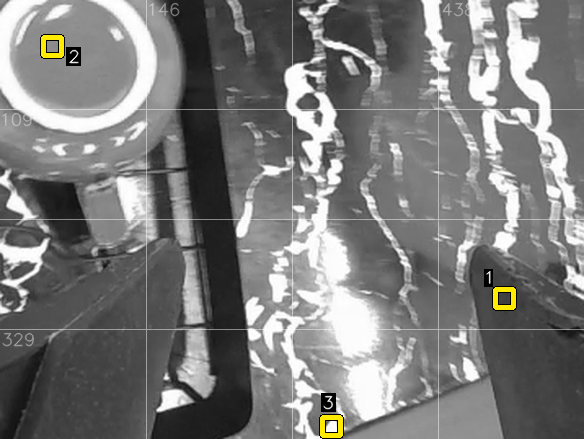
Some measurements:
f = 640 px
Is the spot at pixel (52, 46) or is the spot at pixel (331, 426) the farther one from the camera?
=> spot at pixel (331, 426)
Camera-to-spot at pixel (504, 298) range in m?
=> 0.126
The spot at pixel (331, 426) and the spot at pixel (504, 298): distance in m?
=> 0.248
